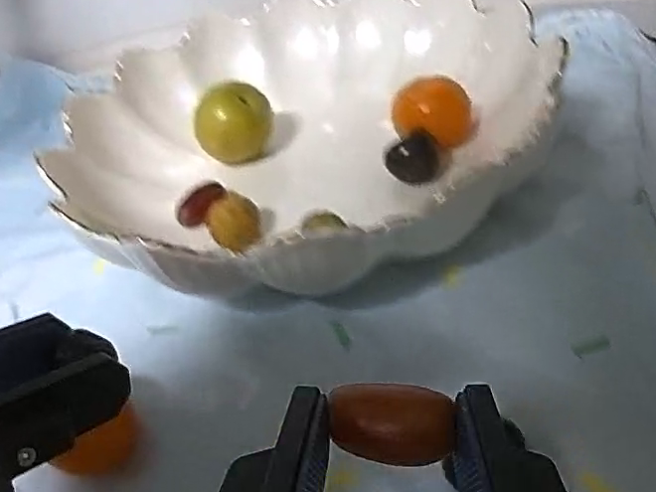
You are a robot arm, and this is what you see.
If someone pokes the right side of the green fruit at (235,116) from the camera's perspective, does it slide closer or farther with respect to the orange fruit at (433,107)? Farther.
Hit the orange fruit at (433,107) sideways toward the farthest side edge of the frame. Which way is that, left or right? Left.
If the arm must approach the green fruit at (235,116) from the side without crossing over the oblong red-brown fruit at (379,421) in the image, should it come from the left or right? Left.
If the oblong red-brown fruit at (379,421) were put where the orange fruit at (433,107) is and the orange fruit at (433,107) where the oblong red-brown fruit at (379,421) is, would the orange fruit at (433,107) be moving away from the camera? No.
